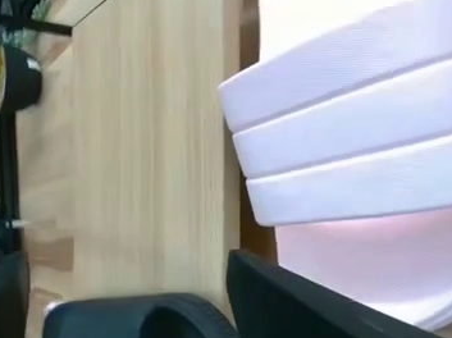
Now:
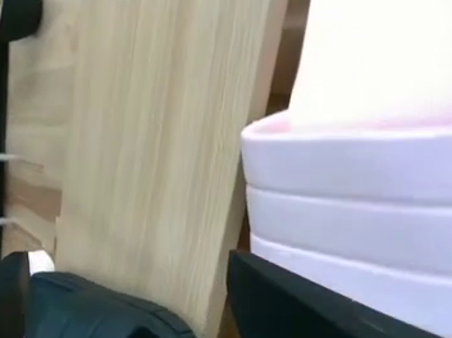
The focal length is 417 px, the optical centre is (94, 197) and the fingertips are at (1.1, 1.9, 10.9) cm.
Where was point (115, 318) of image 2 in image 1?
[133, 307]
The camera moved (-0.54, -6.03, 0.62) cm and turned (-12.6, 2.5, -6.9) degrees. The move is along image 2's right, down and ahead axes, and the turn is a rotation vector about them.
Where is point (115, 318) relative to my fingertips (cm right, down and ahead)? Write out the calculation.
Match in image 1: (133, 307)
Lens distortion: small
Without the rotation = (133, 307) rotated by (12.6, -2.5, 6.9) degrees = (106, 216)
Shift in y = 216 - 318 = -102 px
Pixels from centre = 216 - 197 = 19 px
Depth = (focal length × move down - pixels from centre × move ahead) / shift = (417 × (-6.03) - 19 × 0.62) / (-102) = (-2514.51 - 11.78) / (-102) = -2526.29 / (-102) = 24.8 cm
Right of the camera = (x - centre x) × depth / focal length = (115 - 94) × 24.8 / 417 = 1.2 cm
Down from the camera = (y - centre y) × depth / focal length = (318 - 197) × 24.8 / 417 = 7.2 cm
From the fingertips = (right, down, depth) - fingertips = (1.2, 7.2, 24.8) - (1.1, 1.9, 10.9) = (0.1, 5.3, 13.9) cm
Between the fingers? no
